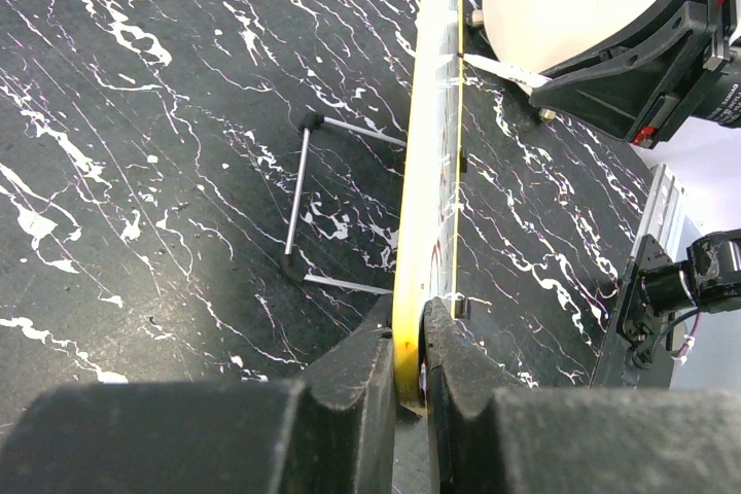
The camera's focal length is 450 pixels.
1. What's the lateral misalignment of the marker relative to the jaws? Use centimeters. Digits only. Use signs: + is right.
+6.9
2. how much further forward from the fingertips to the marker
Use centimeters. Digits only.
24.5
